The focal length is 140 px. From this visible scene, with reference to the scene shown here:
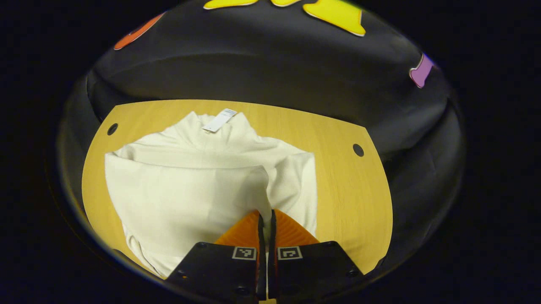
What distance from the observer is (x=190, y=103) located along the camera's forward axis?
0.322 m

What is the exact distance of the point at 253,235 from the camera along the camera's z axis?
8.6 cm

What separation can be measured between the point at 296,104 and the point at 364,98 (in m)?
0.232

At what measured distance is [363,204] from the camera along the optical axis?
252 millimetres

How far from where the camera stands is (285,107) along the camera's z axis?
0.384 meters

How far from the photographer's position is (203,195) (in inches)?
6.59

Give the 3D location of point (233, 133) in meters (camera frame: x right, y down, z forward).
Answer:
(-0.072, -0.052, 0.264)

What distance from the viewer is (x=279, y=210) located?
0.139m

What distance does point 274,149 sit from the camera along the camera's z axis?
10.36 inches

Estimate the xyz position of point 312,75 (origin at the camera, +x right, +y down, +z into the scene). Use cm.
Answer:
(11.2, -23.5, 28.0)

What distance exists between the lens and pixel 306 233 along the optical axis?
0.087 metres

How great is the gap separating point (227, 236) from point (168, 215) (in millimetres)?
131

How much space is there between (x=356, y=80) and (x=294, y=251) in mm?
445

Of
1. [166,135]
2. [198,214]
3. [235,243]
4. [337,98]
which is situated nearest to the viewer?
[235,243]

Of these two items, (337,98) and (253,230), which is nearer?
(253,230)

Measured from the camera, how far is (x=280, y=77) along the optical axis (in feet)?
0.941

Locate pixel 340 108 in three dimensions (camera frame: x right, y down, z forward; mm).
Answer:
(237, -177, 381)

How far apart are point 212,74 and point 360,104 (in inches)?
17.66

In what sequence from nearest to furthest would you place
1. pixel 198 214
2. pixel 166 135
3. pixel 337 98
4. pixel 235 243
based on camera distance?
pixel 235 243
pixel 198 214
pixel 166 135
pixel 337 98

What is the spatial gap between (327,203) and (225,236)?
0.728ft

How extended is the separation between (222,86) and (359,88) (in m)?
0.393

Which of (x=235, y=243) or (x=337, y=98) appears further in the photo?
(x=337, y=98)

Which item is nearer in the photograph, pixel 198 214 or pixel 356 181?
pixel 198 214
